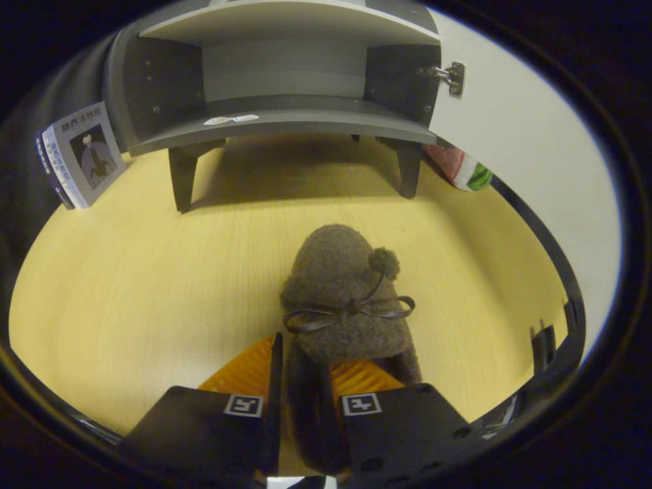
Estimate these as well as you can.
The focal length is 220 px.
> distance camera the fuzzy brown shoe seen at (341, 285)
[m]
0.139
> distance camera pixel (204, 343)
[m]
0.150
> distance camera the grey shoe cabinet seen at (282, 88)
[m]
0.362
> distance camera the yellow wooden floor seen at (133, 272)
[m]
0.180
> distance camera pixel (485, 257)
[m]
0.268
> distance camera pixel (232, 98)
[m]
0.338
